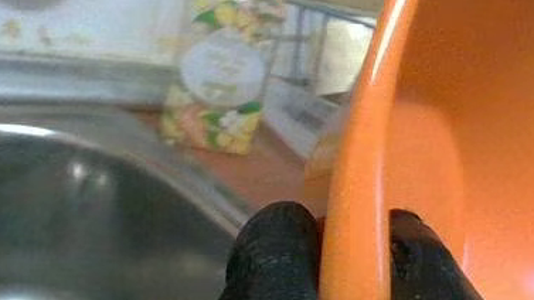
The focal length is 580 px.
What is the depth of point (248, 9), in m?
0.418
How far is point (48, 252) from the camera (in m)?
0.403
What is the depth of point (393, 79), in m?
0.079
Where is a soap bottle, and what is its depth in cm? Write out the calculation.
Position in the image: (233, 17)
Edges: (185, 17), (276, 37)
Size in pixels = sqrt((276 - 185)**2 + (37 - 17)**2) = 93 px
Actual size ~ 6.9 cm
Depth = focal length * actual size / size in pixels = 580 * 6.9 / 93 = 43.0 cm
